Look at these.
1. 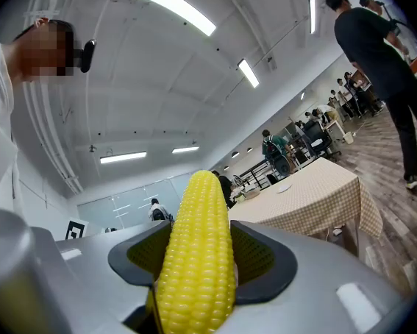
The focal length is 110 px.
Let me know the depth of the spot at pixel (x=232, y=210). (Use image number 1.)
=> Depth: 1.30 metres.
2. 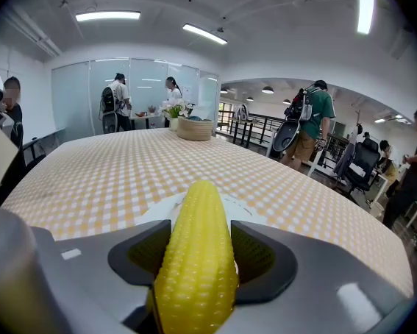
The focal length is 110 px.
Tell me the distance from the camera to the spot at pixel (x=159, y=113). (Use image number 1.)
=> The spot at pixel (x=159, y=113) sits about 2.94 metres away.
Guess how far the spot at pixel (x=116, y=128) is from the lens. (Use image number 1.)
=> It's roughly 2.43 metres from the lens.
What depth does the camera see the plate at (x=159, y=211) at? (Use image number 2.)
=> Looks like 0.12 metres.
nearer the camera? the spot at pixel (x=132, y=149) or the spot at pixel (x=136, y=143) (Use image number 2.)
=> The spot at pixel (x=132, y=149) is the nearer one.
